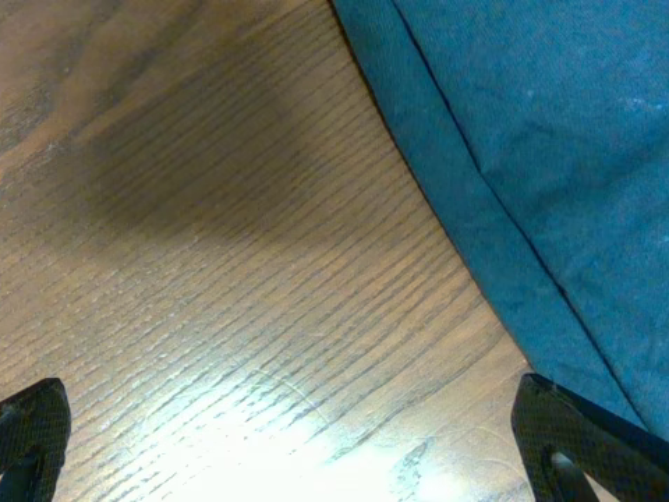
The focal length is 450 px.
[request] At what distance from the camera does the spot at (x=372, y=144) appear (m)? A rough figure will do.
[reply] 0.19 m
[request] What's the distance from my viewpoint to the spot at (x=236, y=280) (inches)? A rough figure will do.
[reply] 7 in
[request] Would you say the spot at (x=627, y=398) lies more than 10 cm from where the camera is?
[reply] yes
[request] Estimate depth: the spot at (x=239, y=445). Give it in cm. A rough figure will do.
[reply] 18 cm
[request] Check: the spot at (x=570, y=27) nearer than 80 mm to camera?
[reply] no
